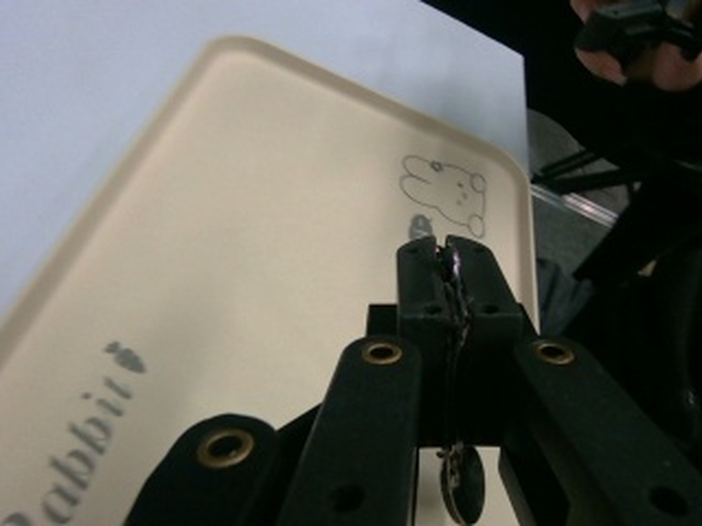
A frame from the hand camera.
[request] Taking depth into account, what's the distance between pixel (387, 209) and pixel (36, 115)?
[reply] 8.3 inches.
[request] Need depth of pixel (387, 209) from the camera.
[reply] 12.9 inches.
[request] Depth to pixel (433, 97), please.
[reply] 16.6 inches.
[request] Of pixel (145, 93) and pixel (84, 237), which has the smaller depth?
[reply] Pixel (84, 237).
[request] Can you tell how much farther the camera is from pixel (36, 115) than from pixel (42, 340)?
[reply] 2.5 inches.
